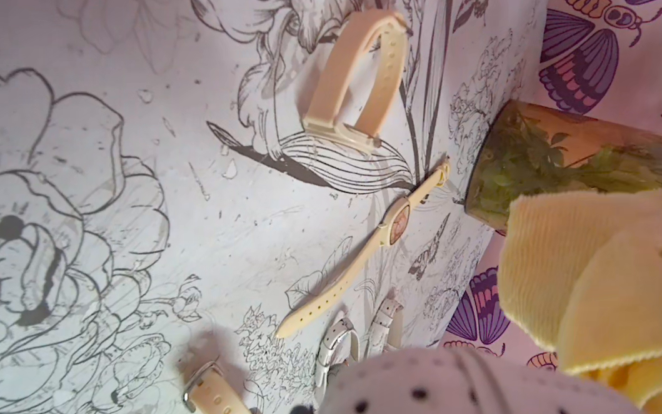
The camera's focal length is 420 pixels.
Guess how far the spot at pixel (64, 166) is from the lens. 11.1cm, roughly.
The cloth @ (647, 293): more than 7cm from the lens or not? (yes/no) yes
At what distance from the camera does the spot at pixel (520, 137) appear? The camera is 47.1cm from the spot at pixel (520, 137).
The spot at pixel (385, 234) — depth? About 31.8cm.
